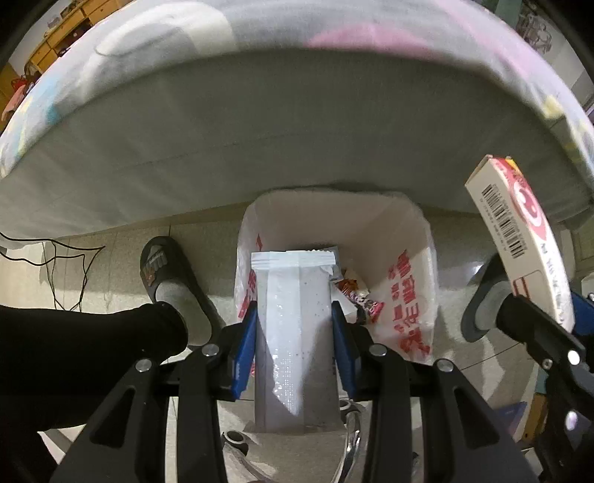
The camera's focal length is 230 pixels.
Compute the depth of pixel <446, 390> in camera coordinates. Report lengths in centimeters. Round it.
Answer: Approx. 5 cm
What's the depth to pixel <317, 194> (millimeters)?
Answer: Approx. 257 mm
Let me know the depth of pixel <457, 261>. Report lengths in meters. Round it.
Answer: Approx. 0.46 m
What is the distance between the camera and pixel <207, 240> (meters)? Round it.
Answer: Approx. 0.48 m
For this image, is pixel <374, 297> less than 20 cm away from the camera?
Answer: No
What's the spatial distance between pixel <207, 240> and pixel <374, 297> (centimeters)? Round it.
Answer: Approx. 36 cm
